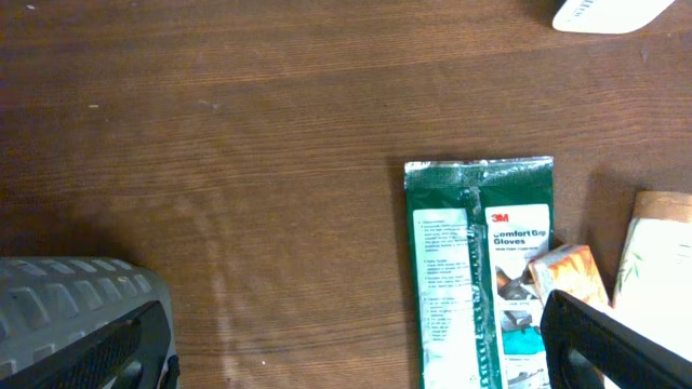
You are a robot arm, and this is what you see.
How much more forward travel do the fingers need to be level with the grey basket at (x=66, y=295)? Round it. Say it as you would aloud.
Answer: Ten centimetres
What direction, left or right, puts the gripper in line with the grey basket?
Answer: Left
